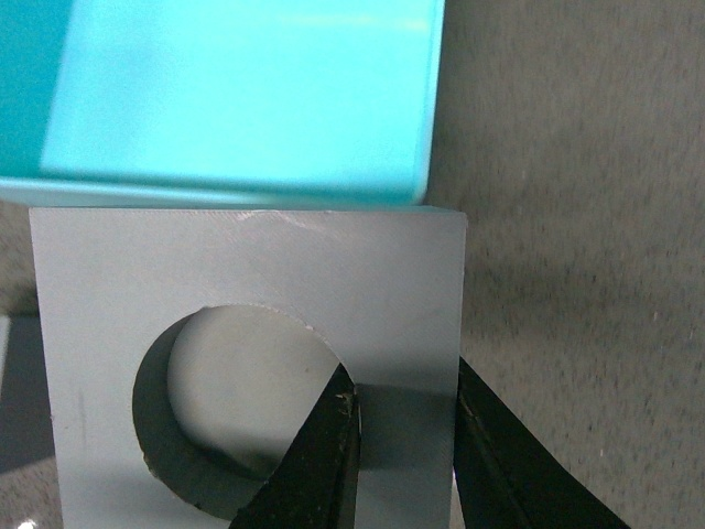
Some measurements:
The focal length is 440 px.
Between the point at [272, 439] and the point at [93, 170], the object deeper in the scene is the point at [93, 170].
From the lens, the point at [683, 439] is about 261 mm away.
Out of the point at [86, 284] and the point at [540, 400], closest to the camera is the point at [86, 284].
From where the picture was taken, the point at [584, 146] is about 290 mm away.
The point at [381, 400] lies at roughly 87 mm from the camera.
